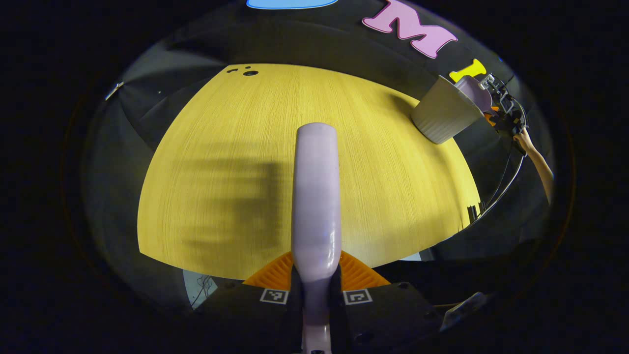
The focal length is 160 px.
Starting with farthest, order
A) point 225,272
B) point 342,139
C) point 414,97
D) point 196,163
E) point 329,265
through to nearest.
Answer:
point 414,97 → point 342,139 → point 196,163 → point 225,272 → point 329,265

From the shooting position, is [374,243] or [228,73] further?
[228,73]

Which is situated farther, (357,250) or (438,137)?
(438,137)

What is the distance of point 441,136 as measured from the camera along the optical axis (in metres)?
0.361

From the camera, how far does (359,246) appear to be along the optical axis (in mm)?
224

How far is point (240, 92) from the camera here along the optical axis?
1.063 ft

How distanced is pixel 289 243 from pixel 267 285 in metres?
0.129

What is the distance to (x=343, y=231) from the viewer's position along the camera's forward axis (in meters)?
0.230

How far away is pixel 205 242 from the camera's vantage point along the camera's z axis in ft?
0.571

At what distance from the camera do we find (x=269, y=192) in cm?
23.2

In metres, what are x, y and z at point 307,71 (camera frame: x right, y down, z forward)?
(-0.025, -0.445, 0.440)

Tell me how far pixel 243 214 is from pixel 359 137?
11.22 inches

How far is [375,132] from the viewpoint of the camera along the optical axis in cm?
34.9

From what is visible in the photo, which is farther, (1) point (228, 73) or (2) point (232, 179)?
(1) point (228, 73)

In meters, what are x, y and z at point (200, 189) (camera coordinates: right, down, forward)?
(-0.185, 0.016, 0.207)

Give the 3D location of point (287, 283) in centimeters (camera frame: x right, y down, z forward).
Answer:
(-1.8, 7.8, 8.2)

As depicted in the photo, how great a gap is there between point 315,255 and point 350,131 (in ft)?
1.000

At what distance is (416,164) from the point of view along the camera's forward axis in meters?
0.335

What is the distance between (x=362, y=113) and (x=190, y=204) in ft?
1.478

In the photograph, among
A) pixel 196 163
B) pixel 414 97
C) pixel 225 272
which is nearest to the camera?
pixel 225 272

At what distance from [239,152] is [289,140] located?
0.095 metres

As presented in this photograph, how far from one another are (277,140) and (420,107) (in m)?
0.475

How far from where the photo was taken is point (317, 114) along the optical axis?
1.088 feet
